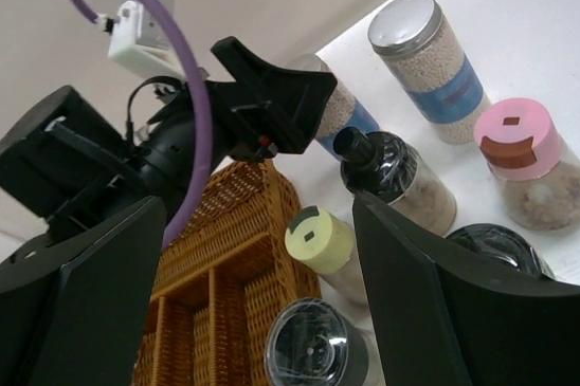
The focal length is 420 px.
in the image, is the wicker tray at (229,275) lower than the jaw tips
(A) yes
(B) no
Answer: (A) yes
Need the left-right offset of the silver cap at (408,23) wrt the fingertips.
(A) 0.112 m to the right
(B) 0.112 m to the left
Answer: (A) 0.112 m to the right
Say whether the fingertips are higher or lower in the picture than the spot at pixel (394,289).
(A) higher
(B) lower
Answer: (A) higher
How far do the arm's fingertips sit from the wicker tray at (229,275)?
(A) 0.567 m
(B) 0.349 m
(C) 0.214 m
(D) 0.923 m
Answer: (B) 0.349 m
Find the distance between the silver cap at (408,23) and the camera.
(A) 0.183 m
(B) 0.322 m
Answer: (B) 0.322 m
